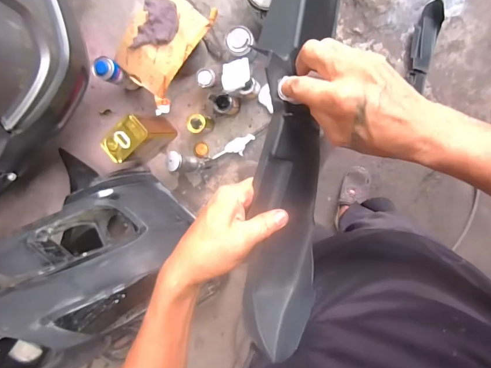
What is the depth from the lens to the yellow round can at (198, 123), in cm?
128.3
